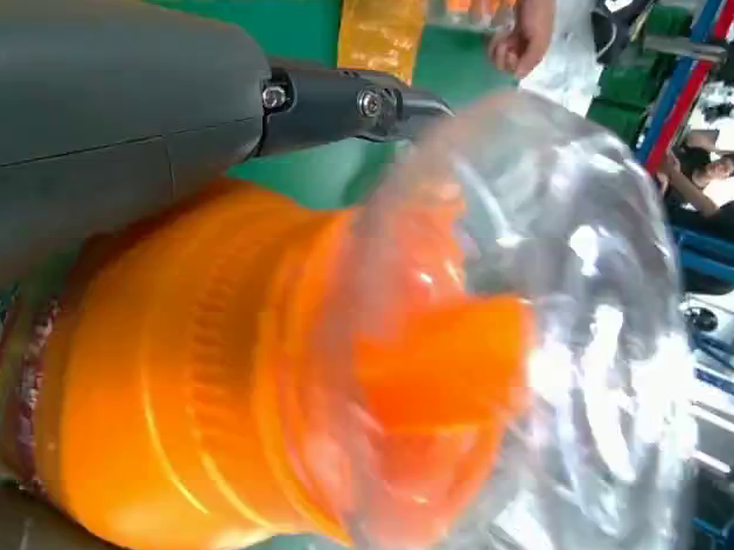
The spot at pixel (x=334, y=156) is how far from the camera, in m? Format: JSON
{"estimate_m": 0.46}

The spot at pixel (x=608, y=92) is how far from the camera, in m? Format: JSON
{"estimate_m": 2.12}

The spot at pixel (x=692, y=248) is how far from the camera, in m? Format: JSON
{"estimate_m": 2.36}

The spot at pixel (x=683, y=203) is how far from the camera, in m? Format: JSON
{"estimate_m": 2.51}

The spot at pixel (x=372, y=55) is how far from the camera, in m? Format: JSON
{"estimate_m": 0.43}

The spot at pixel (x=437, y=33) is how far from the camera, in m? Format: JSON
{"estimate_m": 0.52}

